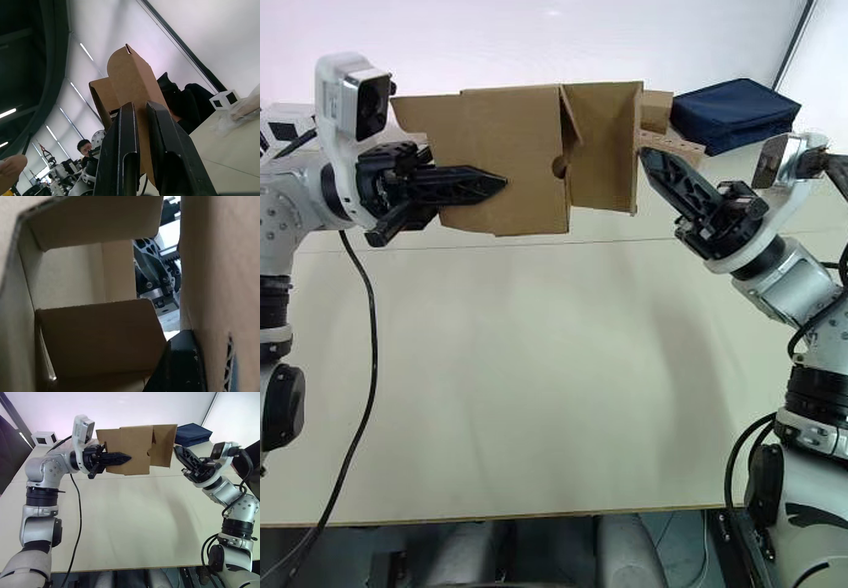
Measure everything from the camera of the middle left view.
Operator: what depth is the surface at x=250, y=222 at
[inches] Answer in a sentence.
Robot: Looking through the camera, the surface at x=250, y=222 is about 1.9 inches away.
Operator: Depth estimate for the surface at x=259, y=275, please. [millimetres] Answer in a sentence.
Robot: The z-distance from the camera to the surface at x=259, y=275 is 43 millimetres.
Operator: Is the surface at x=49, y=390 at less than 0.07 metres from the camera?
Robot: Nope
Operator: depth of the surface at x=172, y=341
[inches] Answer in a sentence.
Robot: Looking through the camera, the surface at x=172, y=341 is about 3.1 inches away.
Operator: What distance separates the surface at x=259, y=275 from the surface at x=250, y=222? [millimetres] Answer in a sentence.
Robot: The estimated distance from the surface at x=250, y=222 to the surface at x=259, y=275 is 10 millimetres.
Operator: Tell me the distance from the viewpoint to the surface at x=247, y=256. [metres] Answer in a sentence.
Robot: The camera is separated from the surface at x=247, y=256 by 0.049 metres.
